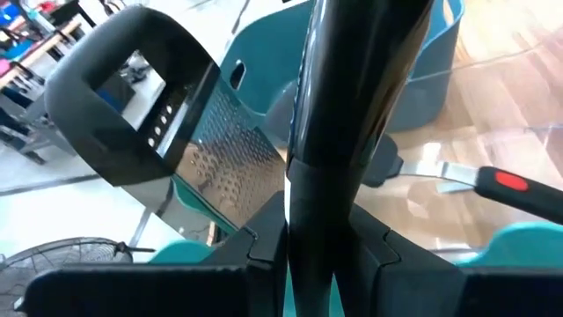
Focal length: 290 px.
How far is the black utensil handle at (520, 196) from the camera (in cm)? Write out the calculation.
True size: about 2.1 cm
Endpoints: (517, 207), (527, 179)
Apparent size = sqrt((527 - 517)^2 + (207 - 179)^2) = 30 px
Distance = focal length * true size / apparent size = 290 * 2.1 / 30 = 20.3 cm
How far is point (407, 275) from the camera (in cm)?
4.9
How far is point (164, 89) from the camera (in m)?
0.217
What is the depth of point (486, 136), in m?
0.293
